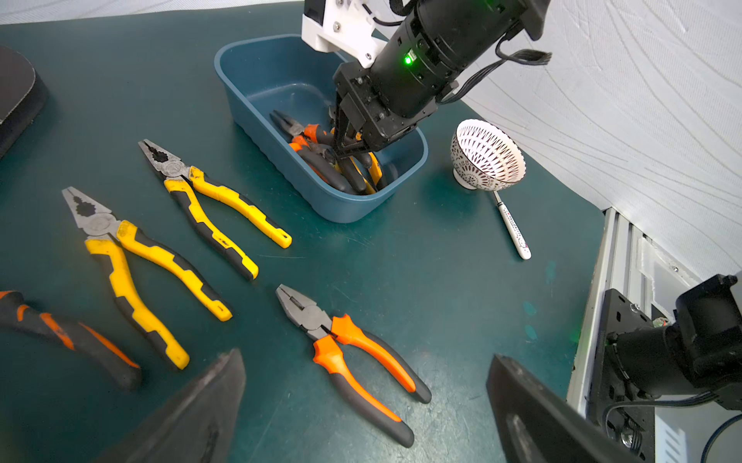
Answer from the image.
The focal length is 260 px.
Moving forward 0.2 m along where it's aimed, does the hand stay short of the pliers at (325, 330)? no
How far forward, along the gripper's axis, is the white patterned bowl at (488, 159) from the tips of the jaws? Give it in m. The white patterned bowl at (488, 159): 0.342 m.
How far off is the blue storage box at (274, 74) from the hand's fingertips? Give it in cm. About 37.2 cm from the blue storage box at (274, 74).
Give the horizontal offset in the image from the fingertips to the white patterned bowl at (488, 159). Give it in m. 0.190 m right.
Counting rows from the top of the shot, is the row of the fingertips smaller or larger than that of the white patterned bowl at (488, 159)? The row number is larger for the fingertips.
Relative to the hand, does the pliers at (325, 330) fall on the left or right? The pliers at (325, 330)? left.
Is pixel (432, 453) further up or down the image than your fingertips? In the image, pixel (432, 453) appears further down.
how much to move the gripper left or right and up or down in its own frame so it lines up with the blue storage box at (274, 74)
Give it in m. The in-plane displacement from the gripper axis to the blue storage box at (274, 74) amounts to 0.124 m left and 0.098 m up.
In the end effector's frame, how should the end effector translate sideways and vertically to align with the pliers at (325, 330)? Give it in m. In the tool frame, pointing the fingers straight at the pliers at (325, 330) calls for a shift of 0.036 m left and 0.094 m down.
